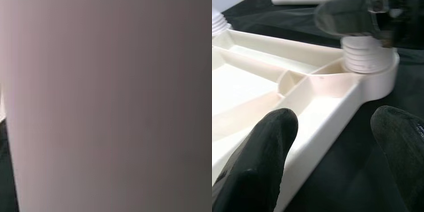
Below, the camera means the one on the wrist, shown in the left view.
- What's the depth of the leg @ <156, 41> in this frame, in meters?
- 0.043 m.
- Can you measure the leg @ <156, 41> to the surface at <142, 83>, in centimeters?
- The distance is about 0.6 cm.
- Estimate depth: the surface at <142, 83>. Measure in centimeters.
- Maybe 4.6 cm.
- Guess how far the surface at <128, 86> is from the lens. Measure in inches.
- Around 1.8 in.
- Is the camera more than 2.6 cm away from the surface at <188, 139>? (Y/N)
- Y.
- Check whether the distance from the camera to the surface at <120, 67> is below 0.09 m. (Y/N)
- Y.
